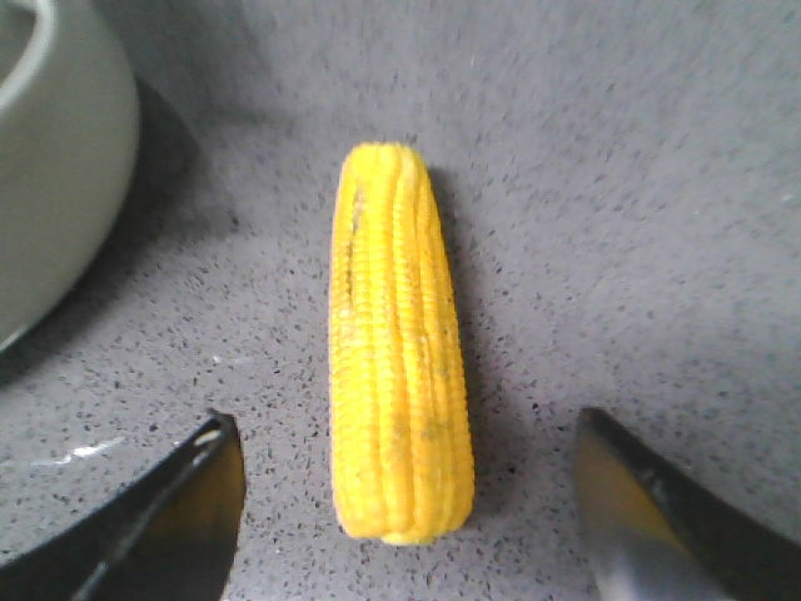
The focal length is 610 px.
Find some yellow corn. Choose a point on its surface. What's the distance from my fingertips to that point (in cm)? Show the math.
Where the fingertips would meet: at (409, 453), depth ≈ 11.7 cm
Yellow corn: at (402, 453), depth ≈ 19.6 cm
Ahead = object depth - fingertip depth = 19.6 - 11.7 = 7.9 cm
Right of the fingertips ≈ -0.2 cm
Down from the fingertips ≈ 2.1 cm
Straight-line distance = √(ahead² + right² + down²) = √(7.9² + (-0.2)² + 2.1²) = 8.2 cm
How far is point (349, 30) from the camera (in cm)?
33.6
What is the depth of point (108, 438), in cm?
26.0
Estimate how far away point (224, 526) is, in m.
0.11
